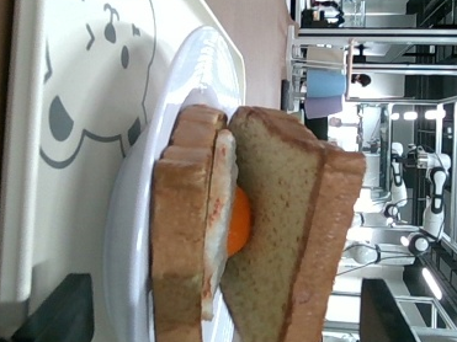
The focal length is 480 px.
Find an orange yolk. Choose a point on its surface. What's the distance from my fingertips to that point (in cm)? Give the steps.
Where the fingertips would meet: at (226, 305), depth ≈ 16.4 cm
Orange yolk: at (243, 217), depth ≈ 22.6 cm
Ahead = object depth - fingertip depth = 22.6 - 16.4 = 6.2 cm
Right of the fingertips ≈ 0.4 cm
Down from the fingertips ≈ -1.9 cm
Total distance = sqrt(ahead^2 + right^2 + down^2) = sqrt(6.2^2 + 0.4^2 + (-1.9)^2) = 6.5 cm
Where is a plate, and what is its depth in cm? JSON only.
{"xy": [201, 76], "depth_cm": 23.2}
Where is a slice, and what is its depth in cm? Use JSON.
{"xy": [299, 181], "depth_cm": 19.7}
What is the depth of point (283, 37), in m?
1.201
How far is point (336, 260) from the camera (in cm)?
19.8
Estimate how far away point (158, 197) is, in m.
0.162
